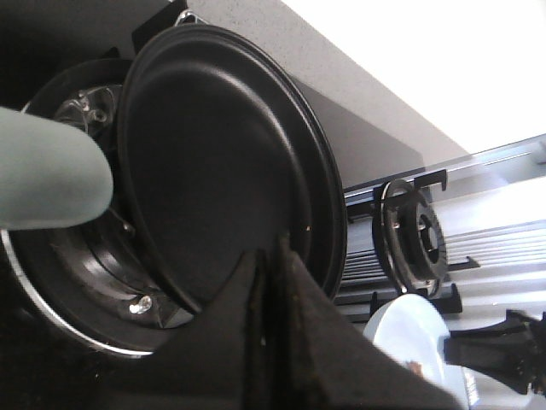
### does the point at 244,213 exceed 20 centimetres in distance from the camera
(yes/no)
Yes

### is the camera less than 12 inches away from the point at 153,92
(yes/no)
Yes

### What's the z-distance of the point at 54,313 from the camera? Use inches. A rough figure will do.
8

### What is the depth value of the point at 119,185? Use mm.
158

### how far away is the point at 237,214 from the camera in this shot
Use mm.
239

